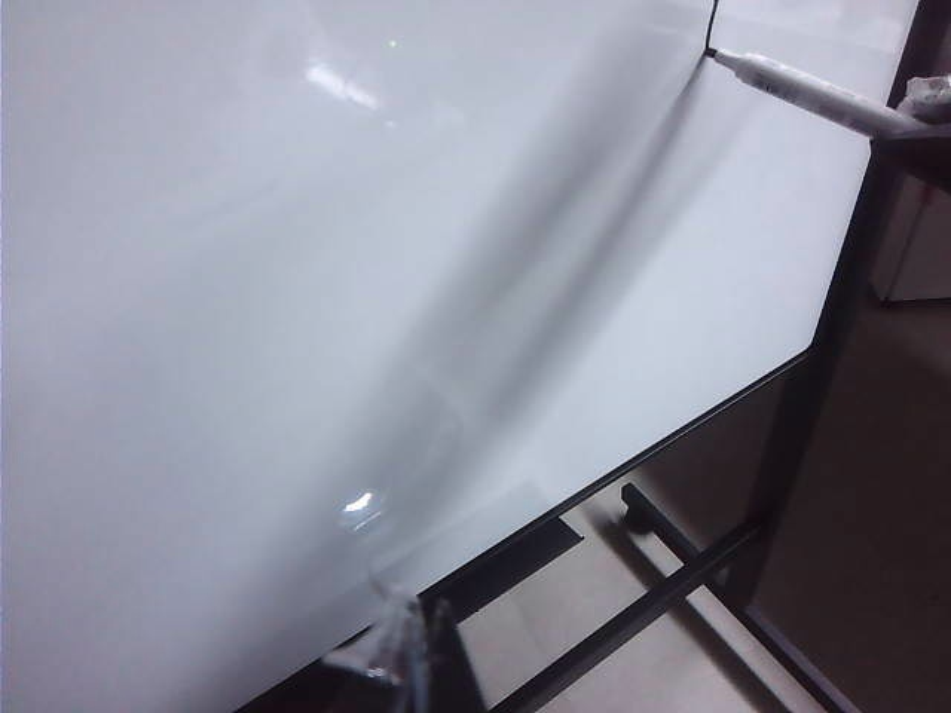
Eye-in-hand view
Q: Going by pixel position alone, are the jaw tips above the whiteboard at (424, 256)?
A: no
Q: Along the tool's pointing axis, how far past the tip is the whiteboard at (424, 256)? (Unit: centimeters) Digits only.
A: 26.4
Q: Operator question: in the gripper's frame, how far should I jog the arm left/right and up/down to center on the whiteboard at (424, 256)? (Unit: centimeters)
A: 2.6 left, then 4.3 down
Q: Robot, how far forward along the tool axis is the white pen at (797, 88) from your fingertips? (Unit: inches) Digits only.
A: 11.7
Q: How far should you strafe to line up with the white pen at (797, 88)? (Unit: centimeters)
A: 16.1 right
